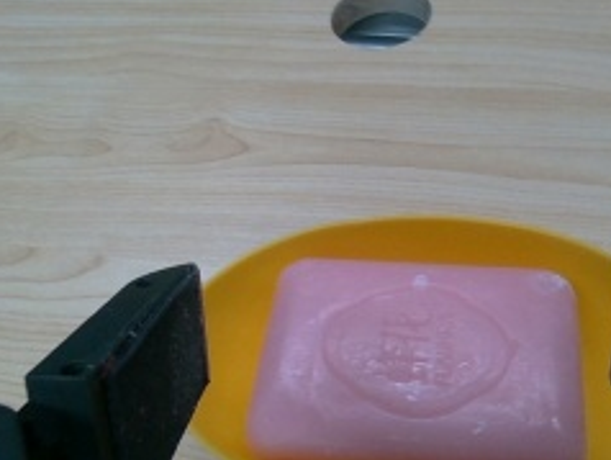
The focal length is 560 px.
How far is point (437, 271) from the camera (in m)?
0.140
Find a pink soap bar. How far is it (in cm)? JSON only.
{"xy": [419, 379], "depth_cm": 12.7}
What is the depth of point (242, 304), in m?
0.148
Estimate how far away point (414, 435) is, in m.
0.123
